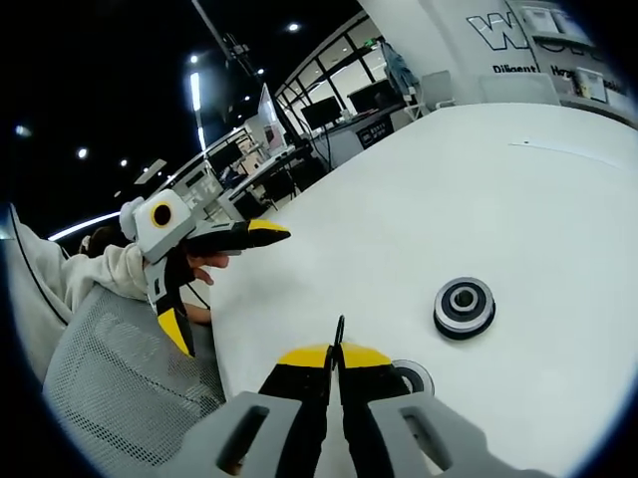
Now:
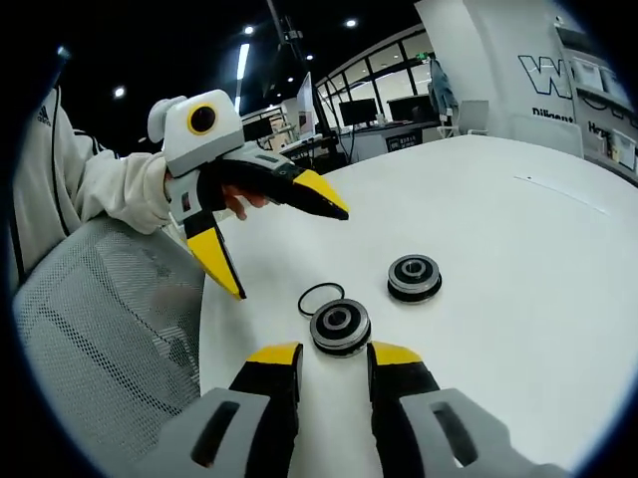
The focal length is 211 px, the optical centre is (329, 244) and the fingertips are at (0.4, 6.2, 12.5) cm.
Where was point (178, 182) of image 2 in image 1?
[153, 268]
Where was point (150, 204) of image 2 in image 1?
[135, 282]
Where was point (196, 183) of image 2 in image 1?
[164, 269]
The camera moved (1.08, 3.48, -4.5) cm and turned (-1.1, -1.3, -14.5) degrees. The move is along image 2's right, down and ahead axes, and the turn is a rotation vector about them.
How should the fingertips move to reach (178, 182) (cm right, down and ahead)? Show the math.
In image 1: (153, 268)
Lens distortion: too large to triangulate
Depth by eye ~ 13.9 cm
Right of the camera ~ -12.6 cm
Down from the camera ~ -5.2 cm
Offset = (right, down, depth) - fingertips = (-12.6, -5.2, 13.9) - (0.4, 6.2, 12.5) = (-13.0, -11.4, 1.4) cm
Between the fingers? no
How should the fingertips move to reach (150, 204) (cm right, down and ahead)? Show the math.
In image 1: (135, 282)
Lens distortion: too large to triangulate
Depth by eye ~ 18.1 cm
Right of the camera ~ -21.4 cm
Down from the camera ~ -4.8 cm
Offset = (right, down, depth) - fingertips = (-21.4, -4.8, 18.1) - (0.4, 6.2, 12.5) = (-21.8, -11.0, 5.6) cm
Between the fingers? no
